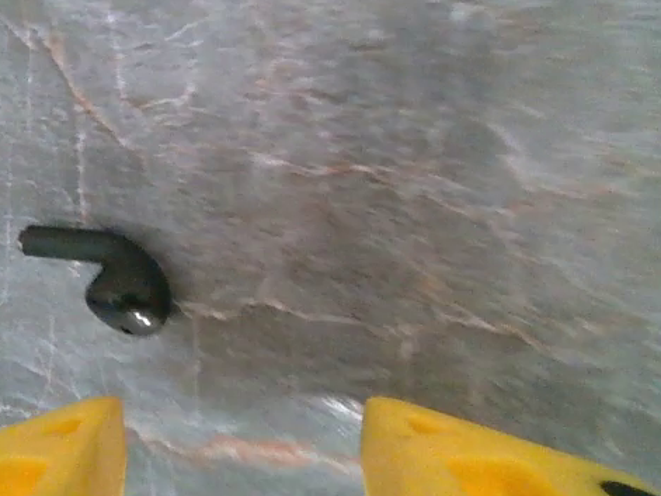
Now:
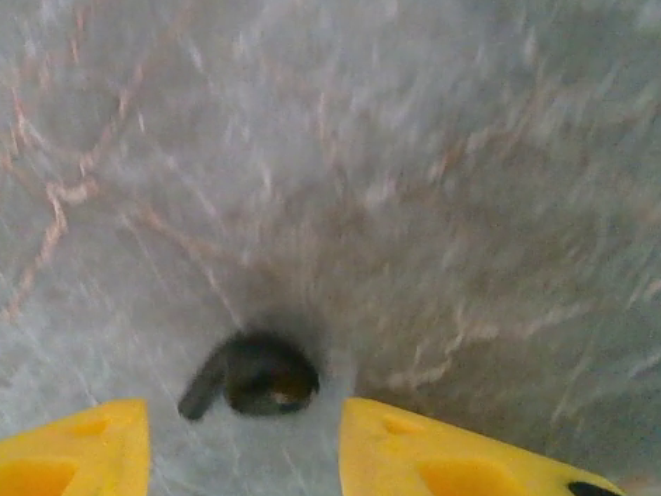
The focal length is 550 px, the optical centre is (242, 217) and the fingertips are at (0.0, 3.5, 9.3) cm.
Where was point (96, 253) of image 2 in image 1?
out of view
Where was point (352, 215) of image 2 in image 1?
[238, 164]
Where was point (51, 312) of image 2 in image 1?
out of view
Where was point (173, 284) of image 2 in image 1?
[38, 124]
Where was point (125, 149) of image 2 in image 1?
out of view
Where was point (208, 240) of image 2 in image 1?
[99, 107]
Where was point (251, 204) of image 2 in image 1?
[161, 102]
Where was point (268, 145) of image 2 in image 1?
[208, 67]
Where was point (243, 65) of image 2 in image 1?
out of view
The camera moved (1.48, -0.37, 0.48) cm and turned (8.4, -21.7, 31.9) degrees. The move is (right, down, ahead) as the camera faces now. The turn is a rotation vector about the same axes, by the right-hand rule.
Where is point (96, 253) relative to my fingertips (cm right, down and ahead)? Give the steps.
Same point in image 1: out of view, so can't triangulate
Depth by eye ≈ 11.4 cm
Right of the camera = (x − centre x) × depth / focal length = (96 − 242) × 11.4 / 550 = -3.0 cm
Down from the camera = (y − centre y) × depth / focal length = (253 − 217) × 11.4 / 550 = 0.7 cm
From the fingertips = (right, down, depth) − fingertips = (-3.0, 0.7, 11.4) − (0.0, 3.5, 9.3) = (-3.0, -2.8, 2.1) cm
Between the fingers? no
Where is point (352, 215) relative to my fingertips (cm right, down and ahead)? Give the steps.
Same point in image 1: (238, 164)
Lens distortion: small
With the camera's turn undone = (238, 164) rotated by (-8.4, 21.7, -31.9) degrees = (437, 192)
Shift in x = 437 − 352 = 85 px
Pixels from centre = 437 − 242 = 195 px
Depth = (focal length × move right − pixels from centre × move ahead) / shift = (550 × 1.48 − 195 × 0.48) / 85 = (814 − 93.6) / 85 = 720.4 / 85 = 8.5 cm
Right of the camera = (x − centre x) × depth / focal length = (352 − 242) × 8.5 / 550 = 1.7 cm
Down from the camera = (y − centre y) × depth / focal length = (215 − 217) × 8.5 / 550 = 0.0 cm
From the fingertips = (right, down, depth) − fingertips = (1.7, 0.0, 8.5) − (0.0, 3.5, 9.3) = (1.7, -3.5, -0.8) cm
Between the fingers? no
